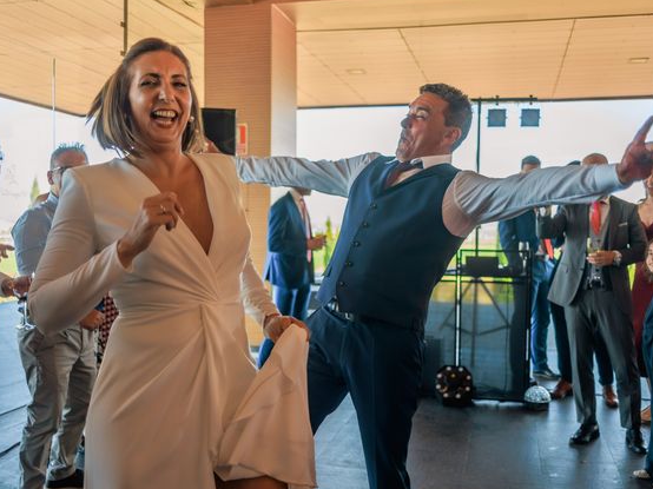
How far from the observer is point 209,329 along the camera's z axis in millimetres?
1609

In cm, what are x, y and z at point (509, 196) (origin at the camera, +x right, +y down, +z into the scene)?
(55, -14, 226)

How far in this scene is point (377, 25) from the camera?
7.86m

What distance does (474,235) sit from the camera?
6.55 m

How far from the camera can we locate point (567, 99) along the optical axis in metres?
11.0

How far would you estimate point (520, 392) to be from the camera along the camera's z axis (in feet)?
18.4

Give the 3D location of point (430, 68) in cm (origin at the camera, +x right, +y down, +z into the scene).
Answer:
(136, -229, 991)

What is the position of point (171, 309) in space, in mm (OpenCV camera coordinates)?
(-326, 137, 1594)

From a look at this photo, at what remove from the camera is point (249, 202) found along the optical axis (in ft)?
23.9

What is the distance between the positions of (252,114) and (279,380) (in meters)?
5.79

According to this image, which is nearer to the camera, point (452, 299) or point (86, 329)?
point (86, 329)

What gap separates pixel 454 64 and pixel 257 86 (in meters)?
3.39

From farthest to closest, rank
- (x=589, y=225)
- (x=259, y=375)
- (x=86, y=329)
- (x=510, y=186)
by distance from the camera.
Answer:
(x=589, y=225) > (x=86, y=329) > (x=510, y=186) > (x=259, y=375)

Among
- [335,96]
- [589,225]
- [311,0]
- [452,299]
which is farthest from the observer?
[335,96]

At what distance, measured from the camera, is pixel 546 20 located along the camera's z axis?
25.1 ft

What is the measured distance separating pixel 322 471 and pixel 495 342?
2131 millimetres

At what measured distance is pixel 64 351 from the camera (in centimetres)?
355

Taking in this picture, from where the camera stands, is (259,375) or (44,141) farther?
(44,141)

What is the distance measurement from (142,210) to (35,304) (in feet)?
1.06

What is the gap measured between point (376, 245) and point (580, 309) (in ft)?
8.77

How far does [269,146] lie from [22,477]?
171 inches

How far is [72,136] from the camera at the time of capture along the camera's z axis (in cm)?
551

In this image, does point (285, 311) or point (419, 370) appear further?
point (285, 311)
